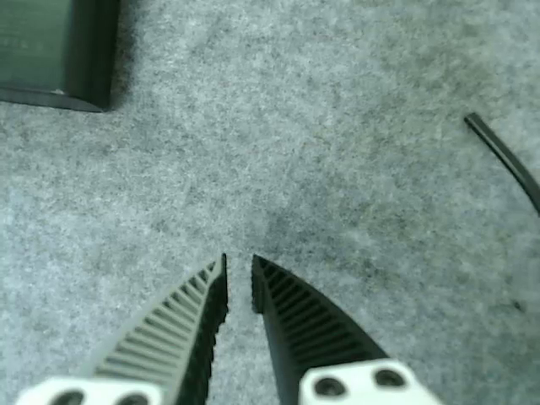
What depth does the camera see the dark box at pixel <55, 51> at?
1: 24.7 cm 2: 11.8 cm
Answer:
2
please estimate depth for the spot at <77, 195>
1: 8.2 cm 2: 24.6 cm 3: 4.7 cm 4: 14.2 cm
Answer:
4
From this vantage point, how far off is the spot at <465, 252>?
1: 28.6 cm 2: 57.9 cm 3: 14.2 cm
Answer:
3
What distance separates the spot at <532, 80> from the camera?
1: 21.5 cm 2: 13.9 cm 3: 51.5 cm 4: 33.3 cm
Answer:
2
Say the depth of the spot at <297, 163>.
1: 24.1 cm 2: 14.0 cm 3: 8.1 cm 4: 4.7 cm
Answer:
2
Quick one: depth of the spot at <524, 320>?
1: 14.3 cm 2: 24.5 cm
Answer:
1
I'd like the distance from the camera to the spot at <27, 142>.
1: 9.3 cm 2: 6.1 cm 3: 14.2 cm
Answer:
3
